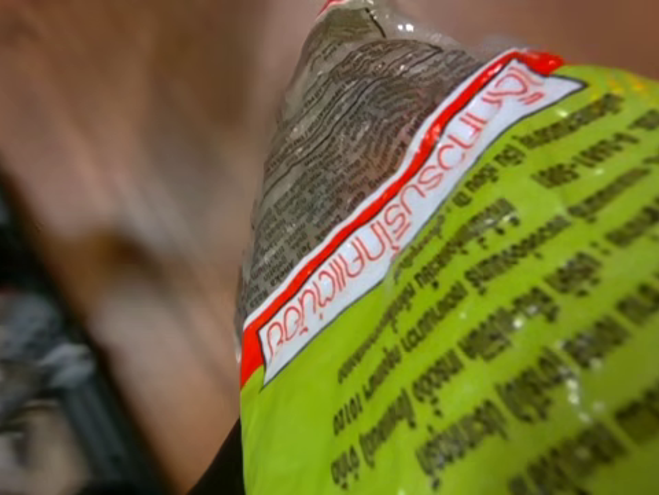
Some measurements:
[request] Which is the more distant of the spot at pixel column 26, row 426 and the spot at pixel column 639, row 21? Answer in a sentence.
[reply] The spot at pixel column 26, row 426 sits farther back.
[request] Roughly how far is the spot at pixel column 78, row 162 from the spot at pixel column 121, row 281 in the actual scene? Measure in metres. Tell me briefly.
[reply] 0.127 m or so.
[request] Now find how far the spot at pixel column 273, row 28 is from the spot at pixel column 639, row 21. Measure in metres. Answer in a sentence.
[reply] That's roughly 0.271 m.
[request] What's farther from the viewpoint: the spot at pixel column 78, row 162 or the spot at pixel column 116, row 432? Tell me briefly.
[reply] Farther: the spot at pixel column 78, row 162
[request] Guess how far the spot at pixel column 183, row 393 is from the lens. Measure in metres. Tell me briefly.
[reply] Depth: 0.357 m.
[request] what's the real distance the spot at pixel column 26, row 426 to the spot at pixel column 183, row 393
Measure in metres. Answer in a sentence.
[reply] The distance is about 0.148 m.
[request] What's the distance from my viewpoint to the spot at pixel column 273, row 28? Measure in metres. Tell me briefly.
[reply] 0.381 m, roughly.
